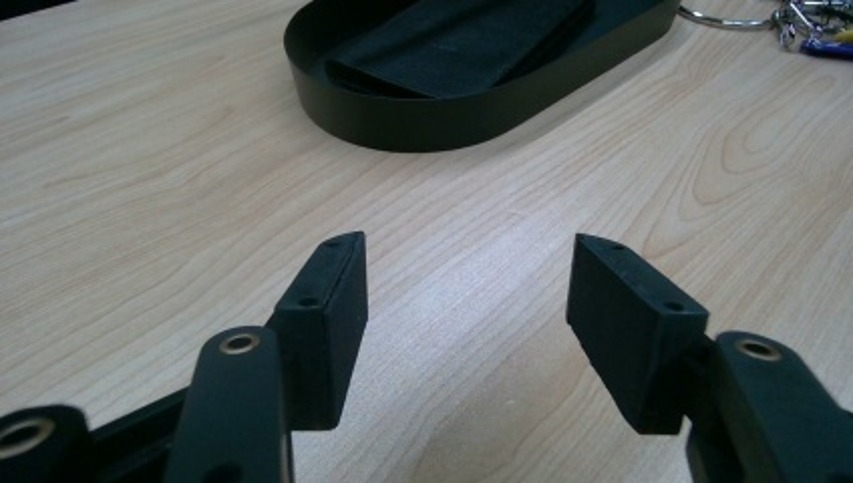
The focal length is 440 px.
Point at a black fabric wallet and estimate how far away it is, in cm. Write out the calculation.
Pixel: (451, 47)
Edge pixels: (340, 49), (552, 49)
Apparent size = 552 - 340 = 212 px
True size: about 12.6 cm
Distance = focal length * true size / apparent size = 440 * 12.6 / 212 = 26.2 cm
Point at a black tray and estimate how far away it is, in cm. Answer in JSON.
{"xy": [383, 123], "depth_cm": 21.2}
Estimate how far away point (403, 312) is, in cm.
16.5
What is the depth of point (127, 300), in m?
0.17
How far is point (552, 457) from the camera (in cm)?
13.2
